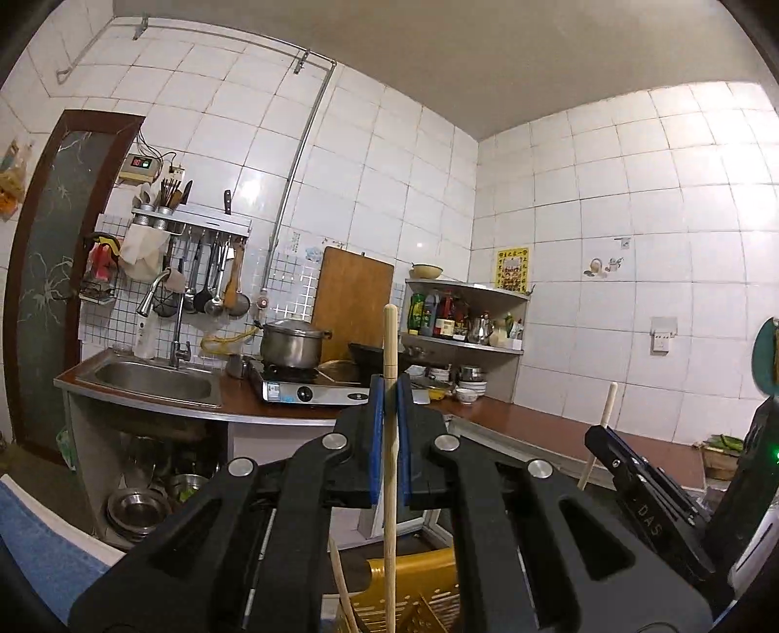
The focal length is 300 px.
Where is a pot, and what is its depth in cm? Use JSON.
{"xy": [290, 341], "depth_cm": 104.5}
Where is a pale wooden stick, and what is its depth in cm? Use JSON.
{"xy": [390, 313], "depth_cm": 13.4}
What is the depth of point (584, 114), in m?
1.351
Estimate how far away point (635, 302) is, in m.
1.104
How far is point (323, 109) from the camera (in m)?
1.441
